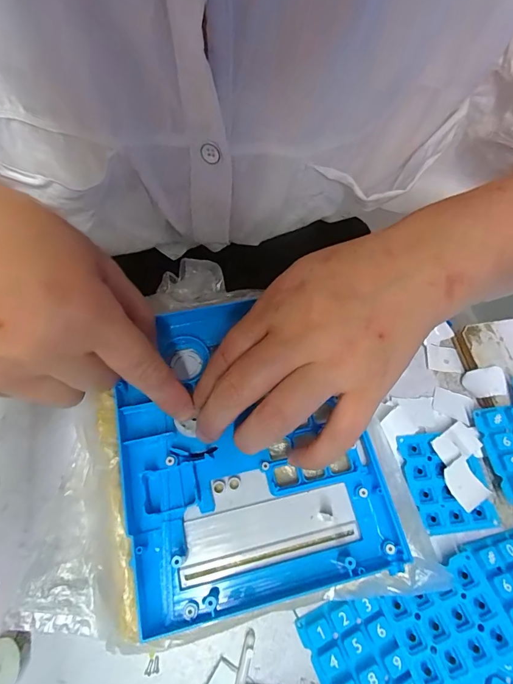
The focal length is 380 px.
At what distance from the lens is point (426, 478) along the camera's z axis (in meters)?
0.242

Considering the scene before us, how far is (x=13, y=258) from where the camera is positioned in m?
0.154

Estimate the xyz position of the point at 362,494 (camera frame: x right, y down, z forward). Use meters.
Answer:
(0.057, 0.081, 0.202)

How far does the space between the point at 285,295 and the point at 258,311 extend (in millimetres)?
16

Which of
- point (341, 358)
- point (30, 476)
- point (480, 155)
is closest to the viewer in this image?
point (341, 358)

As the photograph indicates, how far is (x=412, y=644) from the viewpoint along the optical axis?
19.9 cm

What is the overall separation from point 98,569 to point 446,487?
209mm

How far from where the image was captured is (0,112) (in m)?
0.197

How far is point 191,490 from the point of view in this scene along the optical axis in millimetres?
206

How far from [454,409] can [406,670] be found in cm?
15.5

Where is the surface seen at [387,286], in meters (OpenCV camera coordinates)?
(0.064, -0.027, 0.185)

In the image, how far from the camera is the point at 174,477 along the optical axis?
0.207 metres

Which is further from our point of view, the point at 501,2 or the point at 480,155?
the point at 480,155

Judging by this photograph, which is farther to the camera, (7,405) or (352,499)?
(7,405)

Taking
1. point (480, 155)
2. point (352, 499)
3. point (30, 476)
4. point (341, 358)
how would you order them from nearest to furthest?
point (341, 358), point (352, 499), point (30, 476), point (480, 155)

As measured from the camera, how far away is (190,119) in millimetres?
198

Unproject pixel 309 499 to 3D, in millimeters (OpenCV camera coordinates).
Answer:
(30, 87, 210)

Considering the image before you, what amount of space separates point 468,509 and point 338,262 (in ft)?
0.566

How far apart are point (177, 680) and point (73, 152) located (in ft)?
0.922

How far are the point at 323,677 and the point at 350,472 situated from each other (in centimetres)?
10.5

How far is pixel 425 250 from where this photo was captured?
0.626 feet

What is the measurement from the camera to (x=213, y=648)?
203 millimetres
